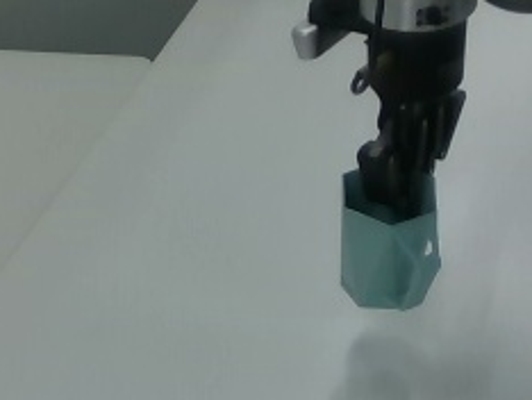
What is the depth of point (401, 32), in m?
1.040
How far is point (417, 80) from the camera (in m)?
1.054
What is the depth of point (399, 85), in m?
1.061
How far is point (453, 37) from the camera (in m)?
1.042
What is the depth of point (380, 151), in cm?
107.5
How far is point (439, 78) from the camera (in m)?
1.055
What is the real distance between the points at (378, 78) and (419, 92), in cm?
3.4
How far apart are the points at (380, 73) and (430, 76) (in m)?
0.038
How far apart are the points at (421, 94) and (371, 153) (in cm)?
5.8
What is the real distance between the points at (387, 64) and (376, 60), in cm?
1.2
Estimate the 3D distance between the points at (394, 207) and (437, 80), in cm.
13.2
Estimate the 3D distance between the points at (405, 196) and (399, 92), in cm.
10.6
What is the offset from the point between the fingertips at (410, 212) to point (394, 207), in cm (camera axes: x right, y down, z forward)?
-1.7, -0.2, -1.8
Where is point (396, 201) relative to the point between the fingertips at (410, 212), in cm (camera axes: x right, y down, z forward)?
-1.6, -0.7, -2.3
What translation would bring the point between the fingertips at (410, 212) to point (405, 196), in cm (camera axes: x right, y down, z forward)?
-1.0, -1.0, -3.2
